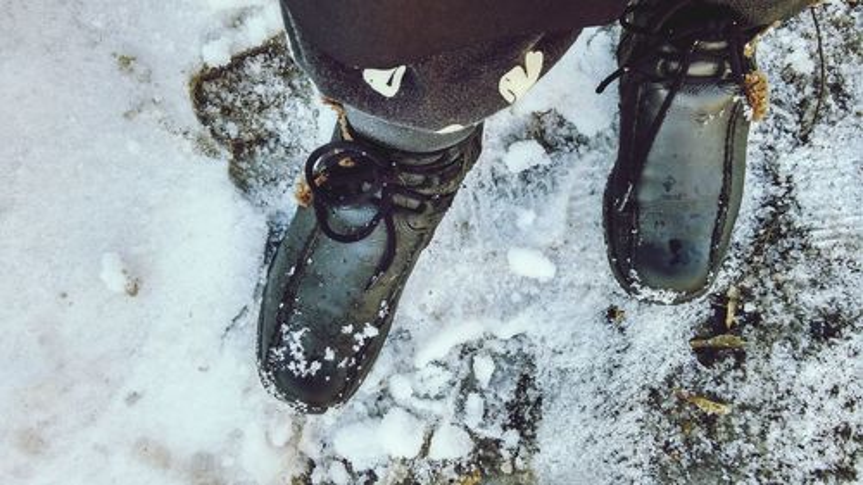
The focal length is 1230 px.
Q: Estimate the camera's range to the black leather boot at (351, 264). Spell it out.
A: eighty-eight centimetres
Q: What depth does the camera see the small twig at (820, 80) at? Spell it out.
A: one hundred one centimetres
Q: Estimate how far from the lens pixel (199, 35) is. Spell it out.
A: ninety-seven centimetres
Q: Is the separation between pixel (468, 202) and the camera under 200 centimetres?
A: yes
